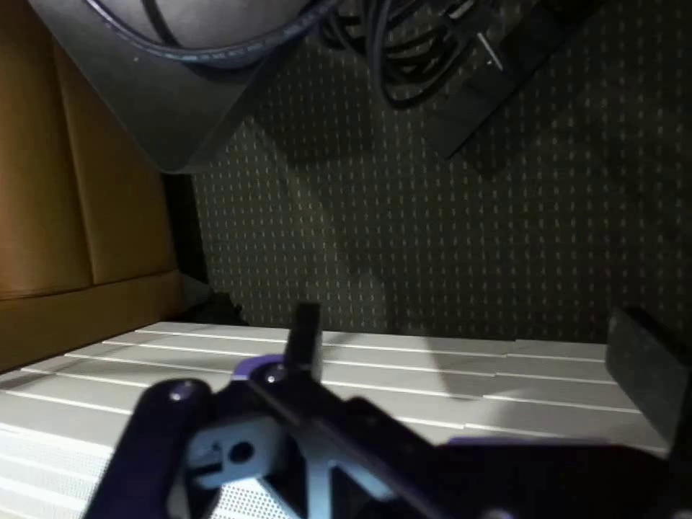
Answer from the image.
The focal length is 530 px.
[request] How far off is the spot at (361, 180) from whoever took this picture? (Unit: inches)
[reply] 41.3 inches
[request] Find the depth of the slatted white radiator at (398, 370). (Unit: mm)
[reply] 706 millimeters
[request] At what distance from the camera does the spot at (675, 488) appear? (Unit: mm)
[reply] 73 millimeters
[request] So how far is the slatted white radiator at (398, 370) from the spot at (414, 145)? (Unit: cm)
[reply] 46.1 centimeters
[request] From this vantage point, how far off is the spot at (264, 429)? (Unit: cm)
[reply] 11.3 centimeters
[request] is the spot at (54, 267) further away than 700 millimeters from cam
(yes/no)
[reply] yes
